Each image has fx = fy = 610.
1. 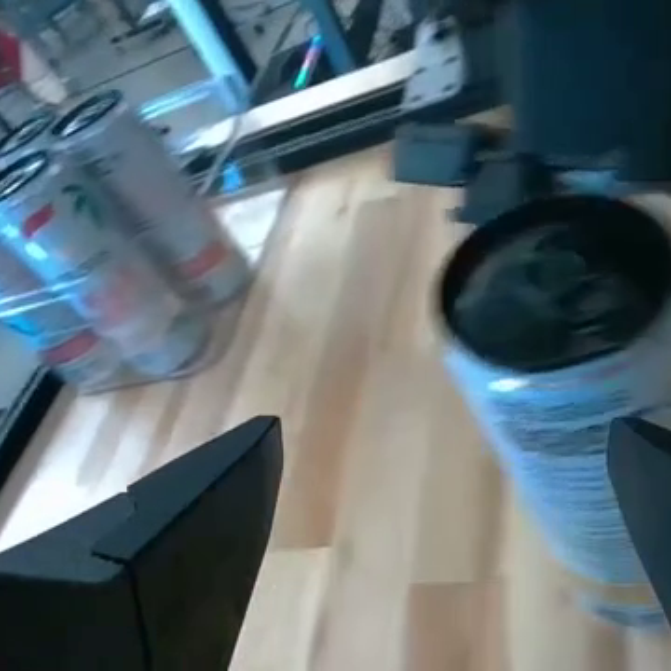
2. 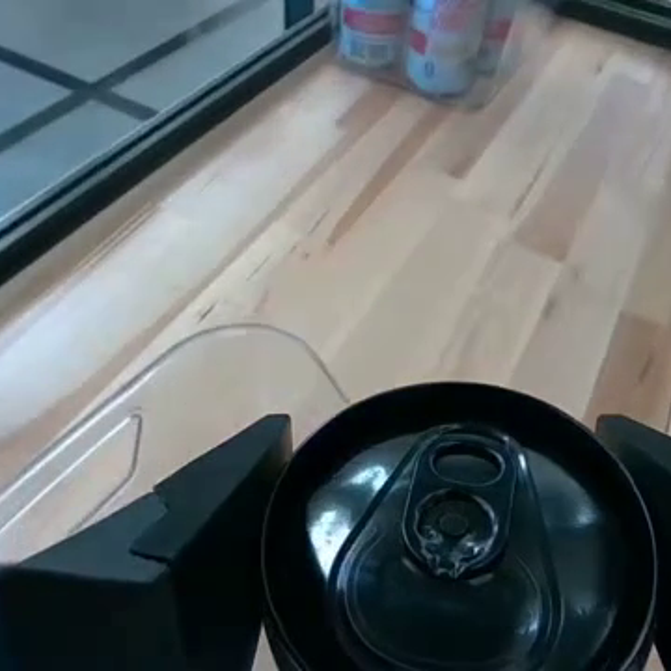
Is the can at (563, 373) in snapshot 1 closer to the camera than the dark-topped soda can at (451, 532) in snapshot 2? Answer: no
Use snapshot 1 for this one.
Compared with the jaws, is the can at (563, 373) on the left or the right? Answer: right
